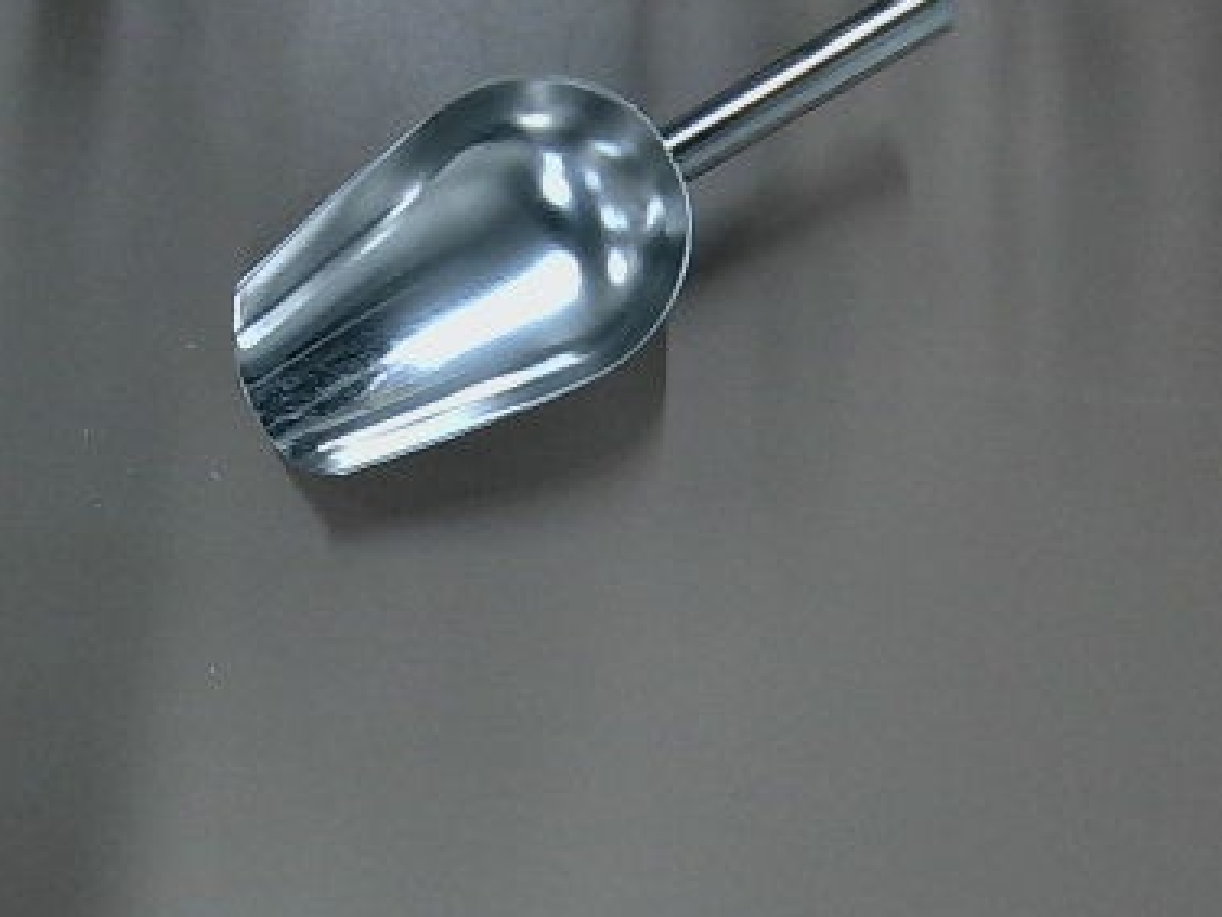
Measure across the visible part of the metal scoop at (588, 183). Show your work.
Physical size ~ 8.1 cm
Edges: (522, 83), (668, 303)
Size in pixels = sqrt((668 - 522)**2 + (303 - 83)**2) = 264 px
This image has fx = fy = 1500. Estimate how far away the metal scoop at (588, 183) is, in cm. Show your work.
Distance = focal length * physical size / size in pixels = 1500 * 8.1 / 264 = 46.0 cm
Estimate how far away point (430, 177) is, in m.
0.459
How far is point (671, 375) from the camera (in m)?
0.487
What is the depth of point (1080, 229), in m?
0.493
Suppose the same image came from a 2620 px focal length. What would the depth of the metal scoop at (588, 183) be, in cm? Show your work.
Distance = focal length * physical size / size in pixels = 2620 * 8.1 / 264 = 80.4 cm
